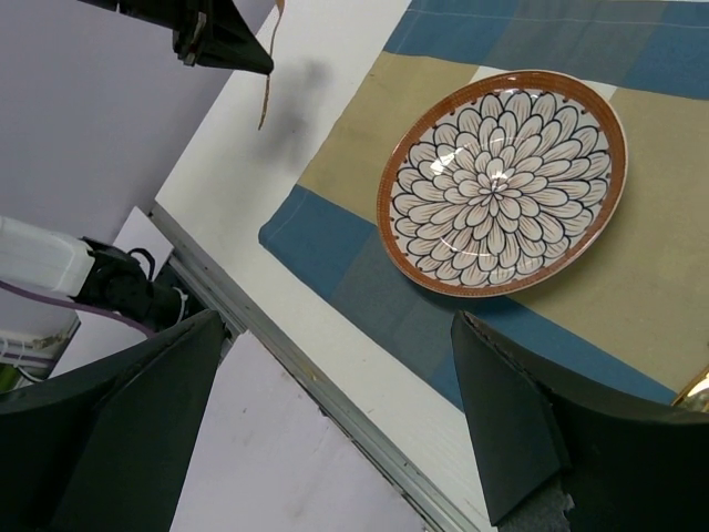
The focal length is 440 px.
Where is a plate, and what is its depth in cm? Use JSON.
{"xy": [501, 187], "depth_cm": 37.6}
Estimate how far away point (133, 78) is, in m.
0.71
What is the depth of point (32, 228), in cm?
43.8
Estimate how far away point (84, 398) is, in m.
0.07
